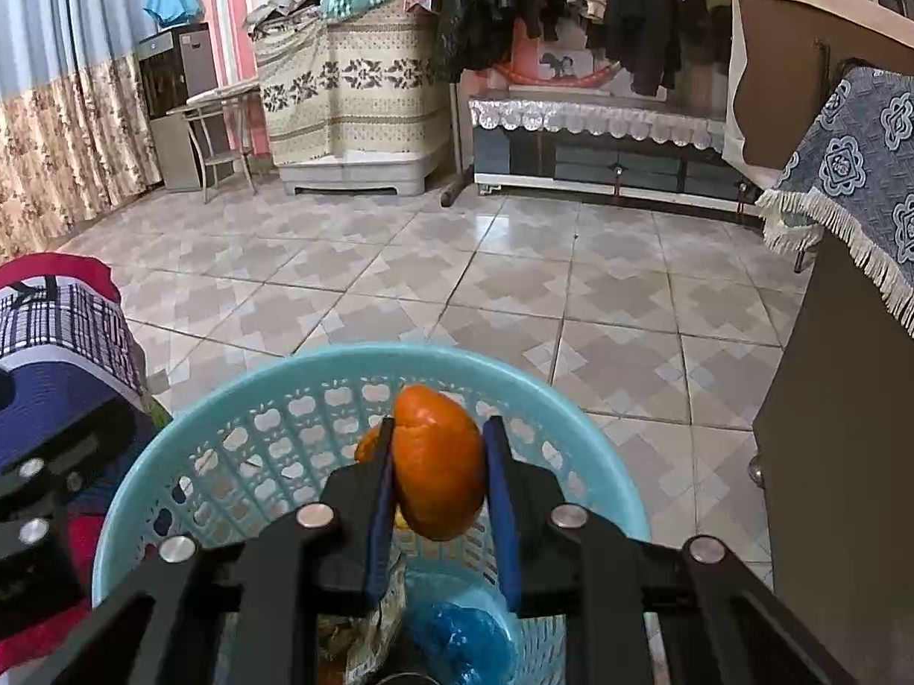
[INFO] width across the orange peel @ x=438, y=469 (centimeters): 2.1
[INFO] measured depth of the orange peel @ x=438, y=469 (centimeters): 9.9
